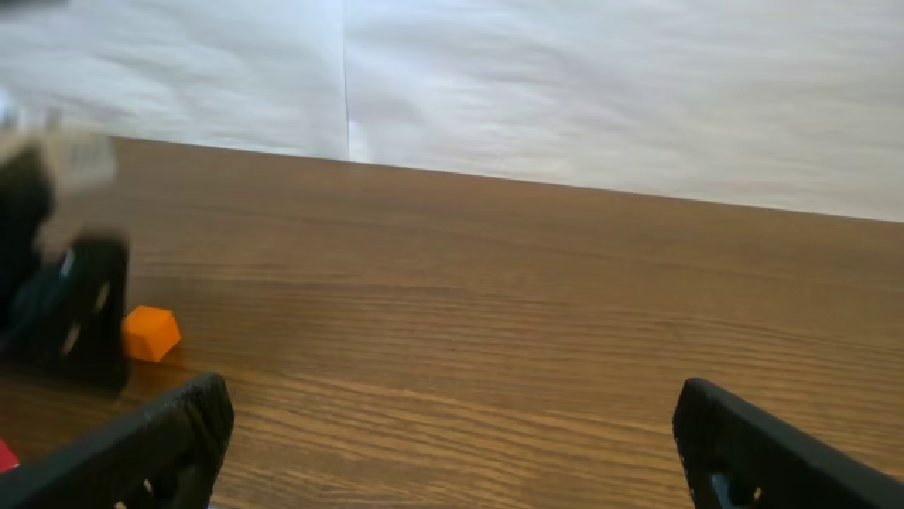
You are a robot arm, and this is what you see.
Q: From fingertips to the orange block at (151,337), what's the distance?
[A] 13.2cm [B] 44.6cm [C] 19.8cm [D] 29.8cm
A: D
